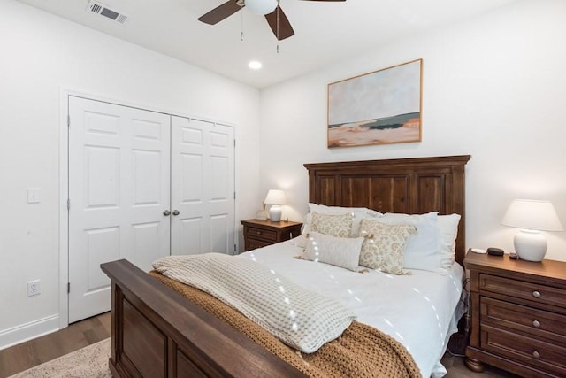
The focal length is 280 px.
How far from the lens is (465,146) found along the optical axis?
2.46 meters

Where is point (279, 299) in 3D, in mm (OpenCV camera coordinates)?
(-14, 506, 1260)

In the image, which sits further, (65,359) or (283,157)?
(283,157)

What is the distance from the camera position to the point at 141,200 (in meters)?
3.00

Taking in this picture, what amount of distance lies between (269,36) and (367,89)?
1.17 m

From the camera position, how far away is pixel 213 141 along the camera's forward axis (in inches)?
143

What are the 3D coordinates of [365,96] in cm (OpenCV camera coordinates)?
(91, -102, 302)

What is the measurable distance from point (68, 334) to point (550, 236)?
403cm

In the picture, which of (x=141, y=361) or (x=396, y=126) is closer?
(x=141, y=361)

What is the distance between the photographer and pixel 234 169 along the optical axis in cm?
393

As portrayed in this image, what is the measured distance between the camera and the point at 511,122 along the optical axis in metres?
2.23

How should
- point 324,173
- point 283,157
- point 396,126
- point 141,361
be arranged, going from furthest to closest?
point 283,157
point 324,173
point 396,126
point 141,361

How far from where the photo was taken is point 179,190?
10.8ft

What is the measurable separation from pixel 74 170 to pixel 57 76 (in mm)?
837

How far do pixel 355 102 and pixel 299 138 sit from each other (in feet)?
3.00

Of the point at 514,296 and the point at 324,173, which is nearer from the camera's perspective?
the point at 514,296

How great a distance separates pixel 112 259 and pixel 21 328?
807mm

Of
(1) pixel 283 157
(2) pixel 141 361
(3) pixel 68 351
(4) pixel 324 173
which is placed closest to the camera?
(2) pixel 141 361

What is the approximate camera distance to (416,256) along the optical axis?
83.1 inches

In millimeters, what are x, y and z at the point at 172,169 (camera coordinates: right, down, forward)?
(-1304, -229, 3232)

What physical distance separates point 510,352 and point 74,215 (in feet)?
11.9

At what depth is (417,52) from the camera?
269cm

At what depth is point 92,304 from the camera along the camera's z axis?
2686mm
